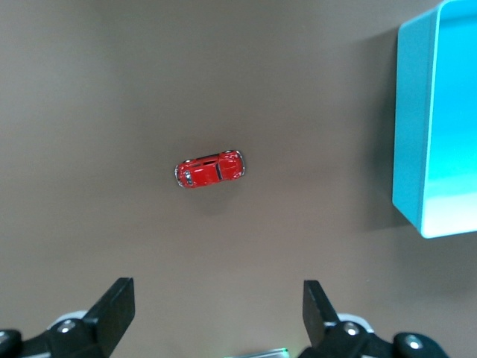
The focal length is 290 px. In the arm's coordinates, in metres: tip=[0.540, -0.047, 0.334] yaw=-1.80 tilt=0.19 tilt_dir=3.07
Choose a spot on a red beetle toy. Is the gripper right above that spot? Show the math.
Red beetle toy: at (209, 169)
Spot straight below the gripper: (225, 160)
Offset right in the image ≈ -0.025 m
Offset up in the image ≈ -0.013 m
Image right, in the arm's axes = (cos(yaw), sin(yaw)) = (cos(-1.80), sin(-1.80)) = (-0.227, -0.974)
Image up, in the arm's axes = (-sin(yaw), cos(yaw)) = (0.974, -0.227)
Move = offset right × image right + offset up × image up = -0.025 × (-0.227, -0.974) + (-0.013) × (0.974, -0.227) = (-0.007, 0.027) m
Target = tip + move = (0.540, -0.047) + (-0.007, 0.027) = (0.533, -0.020) m
Distance to move = √((-0.007)² + 0.027²) = 0.028 m
Lined up (within 0.02 m)? 0.028 ≥ 0.02, so no
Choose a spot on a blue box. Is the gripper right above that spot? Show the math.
Blue box: at (414, 126)
Spot straight below the gripper: (225, 160)
Offset right in the image ≈ 0.273 m
Offset up in the image ≈ 0.055 m
Image right, in the arm's axes = (cos(yaw), sin(yaw)) = (cos(-1.80), sin(-1.80)) = (-0.227, -0.974)
Image up, in the arm's axes = (-sin(yaw), cos(yaw)) = (0.974, -0.227)
Move = offset right × image right + offset up × image up = 0.273 × (-0.227, -0.974) + 0.055 × (0.974, -0.227) = (-0.008, -0.278) m
Target = tip + move = (0.540, -0.047) + (-0.008, -0.278) = (0.532, -0.325) m
Distance to move = √((-0.008)² + (-0.278)²) = 0.278 m
Lined up (within 0.02 m)? 0.278 ≥ 0.02, so no
